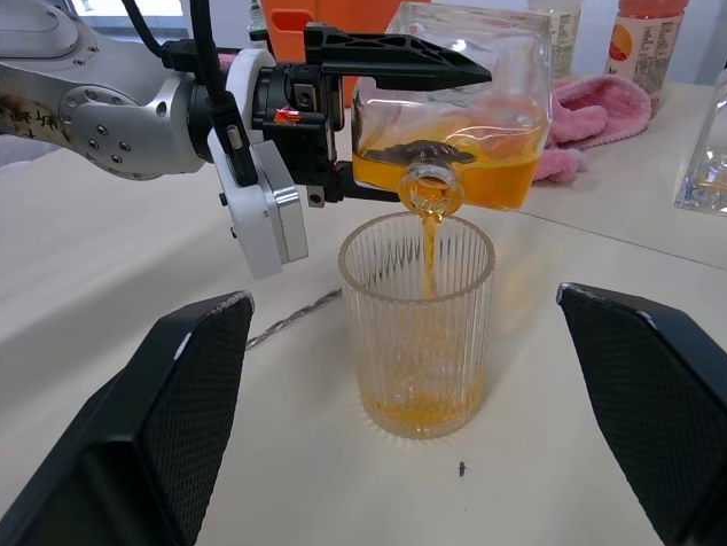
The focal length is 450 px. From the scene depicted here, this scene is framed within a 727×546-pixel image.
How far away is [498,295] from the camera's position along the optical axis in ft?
0.995

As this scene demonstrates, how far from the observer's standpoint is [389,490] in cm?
20.9

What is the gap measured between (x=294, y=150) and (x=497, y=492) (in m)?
0.183

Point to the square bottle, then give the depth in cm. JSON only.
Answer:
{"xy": [455, 125], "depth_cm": 19.7}

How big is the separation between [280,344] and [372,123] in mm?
152

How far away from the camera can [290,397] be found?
0.254m

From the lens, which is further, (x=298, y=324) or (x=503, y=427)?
(x=298, y=324)

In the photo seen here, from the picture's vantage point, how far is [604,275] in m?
0.308

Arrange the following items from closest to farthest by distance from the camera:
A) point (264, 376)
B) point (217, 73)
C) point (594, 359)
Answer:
point (594, 359) → point (217, 73) → point (264, 376)

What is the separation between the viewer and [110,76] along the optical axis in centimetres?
21.3

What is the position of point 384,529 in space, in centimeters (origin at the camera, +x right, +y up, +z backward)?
(0.9, -11.1, -19.4)

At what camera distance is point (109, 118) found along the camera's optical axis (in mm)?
215

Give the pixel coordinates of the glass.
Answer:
(416, 326)

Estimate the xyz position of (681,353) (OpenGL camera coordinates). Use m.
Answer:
(0.047, -0.012, -0.065)

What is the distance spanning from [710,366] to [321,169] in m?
0.189

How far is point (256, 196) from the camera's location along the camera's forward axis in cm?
17.5

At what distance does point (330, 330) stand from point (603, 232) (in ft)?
0.743

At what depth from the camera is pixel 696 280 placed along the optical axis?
29.6 centimetres

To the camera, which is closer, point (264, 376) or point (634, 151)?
point (264, 376)
